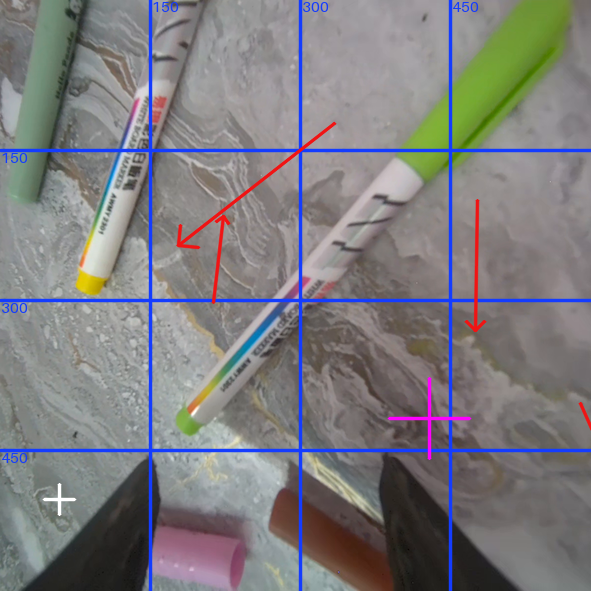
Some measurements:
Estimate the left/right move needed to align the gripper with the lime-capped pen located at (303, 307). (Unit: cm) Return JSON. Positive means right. {"right_cm": 1.2}
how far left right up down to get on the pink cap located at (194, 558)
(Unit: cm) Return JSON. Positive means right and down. {"right_cm": -2.3, "down_cm": 3.7}
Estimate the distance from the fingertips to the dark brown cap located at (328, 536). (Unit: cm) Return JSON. {"result_cm": 2.8}
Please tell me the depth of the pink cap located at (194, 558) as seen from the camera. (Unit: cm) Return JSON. {"result_cm": 11.0}
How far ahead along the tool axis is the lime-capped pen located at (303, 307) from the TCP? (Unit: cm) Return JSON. {"result_cm": 2.0}
